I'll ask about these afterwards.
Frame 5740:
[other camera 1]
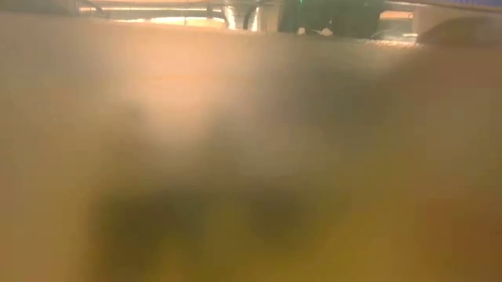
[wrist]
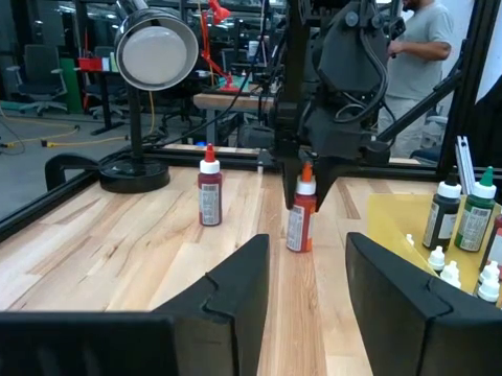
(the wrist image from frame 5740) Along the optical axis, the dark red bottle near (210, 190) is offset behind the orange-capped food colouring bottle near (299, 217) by 65mm.
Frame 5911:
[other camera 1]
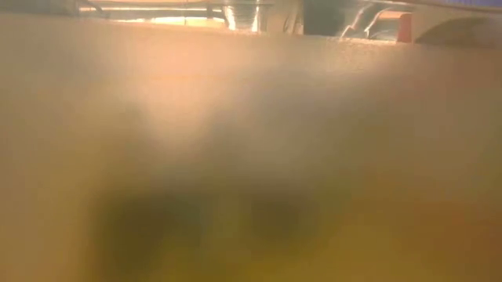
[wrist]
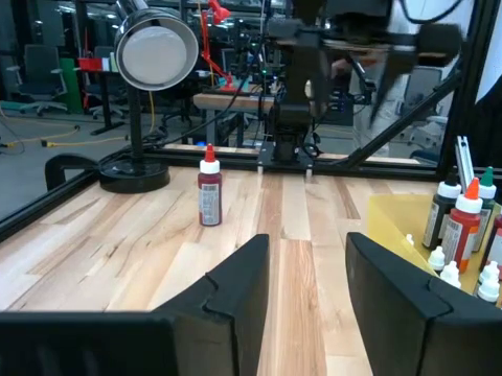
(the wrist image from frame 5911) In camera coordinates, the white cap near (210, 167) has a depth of 486mm.
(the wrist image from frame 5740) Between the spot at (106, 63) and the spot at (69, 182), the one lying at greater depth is the spot at (106, 63).
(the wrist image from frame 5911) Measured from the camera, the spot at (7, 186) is 2540mm away.
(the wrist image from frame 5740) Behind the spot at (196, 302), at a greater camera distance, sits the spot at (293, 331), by 251mm.
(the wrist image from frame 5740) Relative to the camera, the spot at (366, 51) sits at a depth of 296mm.
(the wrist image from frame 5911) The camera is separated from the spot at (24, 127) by 3951mm.
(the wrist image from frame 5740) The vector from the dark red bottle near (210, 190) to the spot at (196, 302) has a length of 431mm.
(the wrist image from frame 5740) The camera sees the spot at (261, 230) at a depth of 503mm.
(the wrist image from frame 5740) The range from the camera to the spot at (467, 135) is 728mm.
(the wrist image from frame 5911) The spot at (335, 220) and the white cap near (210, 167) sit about 217mm from each other.
